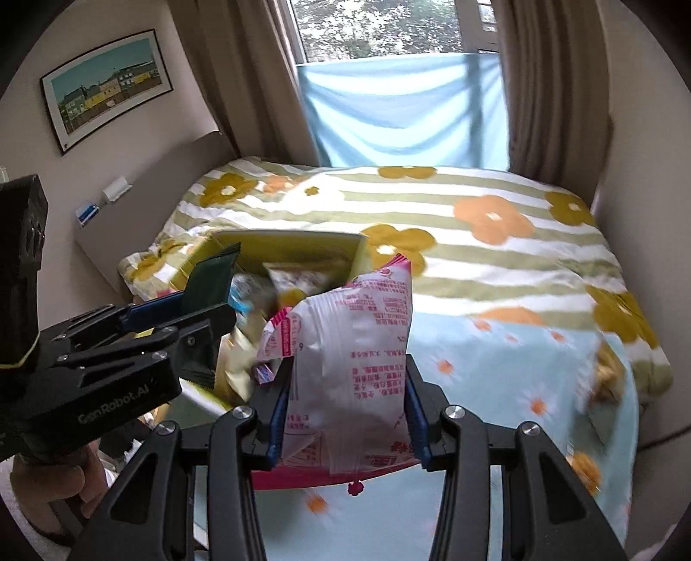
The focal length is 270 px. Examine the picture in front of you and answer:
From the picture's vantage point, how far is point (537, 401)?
0.26 m

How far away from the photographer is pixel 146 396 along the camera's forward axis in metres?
0.07

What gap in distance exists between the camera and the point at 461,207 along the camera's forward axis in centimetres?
84.4

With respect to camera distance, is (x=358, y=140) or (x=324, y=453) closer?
(x=324, y=453)

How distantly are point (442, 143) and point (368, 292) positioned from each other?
1.46 meters

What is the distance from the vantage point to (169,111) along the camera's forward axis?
985 mm

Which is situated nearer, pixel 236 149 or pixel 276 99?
pixel 276 99

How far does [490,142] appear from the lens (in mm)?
1083

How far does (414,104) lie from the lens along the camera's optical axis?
3.550 feet

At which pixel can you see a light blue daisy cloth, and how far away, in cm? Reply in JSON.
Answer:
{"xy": [497, 367], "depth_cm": 30.9}

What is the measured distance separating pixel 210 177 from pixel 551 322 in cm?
159.6

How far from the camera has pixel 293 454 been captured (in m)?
0.09

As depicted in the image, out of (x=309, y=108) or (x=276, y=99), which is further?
(x=309, y=108)

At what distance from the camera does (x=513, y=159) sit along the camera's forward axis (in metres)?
0.96

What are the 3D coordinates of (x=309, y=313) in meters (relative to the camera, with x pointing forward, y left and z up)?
(0.095, 0.013, -0.006)

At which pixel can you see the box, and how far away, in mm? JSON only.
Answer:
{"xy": [285, 242], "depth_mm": 385}

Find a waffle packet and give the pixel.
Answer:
(583,471)

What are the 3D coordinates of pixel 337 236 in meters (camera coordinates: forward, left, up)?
(0.342, 0.010, 0.079)

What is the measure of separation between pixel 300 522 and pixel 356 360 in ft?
0.93

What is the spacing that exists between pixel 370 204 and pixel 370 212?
0.195ft
